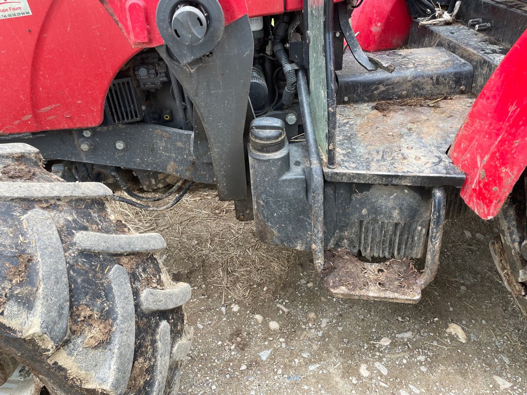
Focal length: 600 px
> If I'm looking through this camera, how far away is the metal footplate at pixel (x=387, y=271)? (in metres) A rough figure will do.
1.9
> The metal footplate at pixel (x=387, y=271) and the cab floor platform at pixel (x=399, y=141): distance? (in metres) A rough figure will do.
0.4
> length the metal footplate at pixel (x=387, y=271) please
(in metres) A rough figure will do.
0.4
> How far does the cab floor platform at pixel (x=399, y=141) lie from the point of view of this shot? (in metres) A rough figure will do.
1.9
